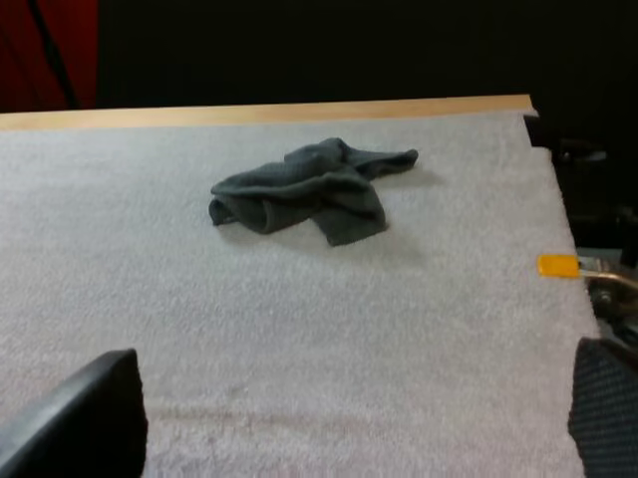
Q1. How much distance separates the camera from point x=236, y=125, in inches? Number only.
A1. 32.4

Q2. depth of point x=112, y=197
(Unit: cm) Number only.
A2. 72.5

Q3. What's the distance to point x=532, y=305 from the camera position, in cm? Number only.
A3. 52.3

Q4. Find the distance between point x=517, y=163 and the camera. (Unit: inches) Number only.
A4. 27.2

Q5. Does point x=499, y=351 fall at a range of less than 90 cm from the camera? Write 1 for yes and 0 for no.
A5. 1

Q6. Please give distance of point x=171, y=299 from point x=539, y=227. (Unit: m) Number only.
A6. 0.365

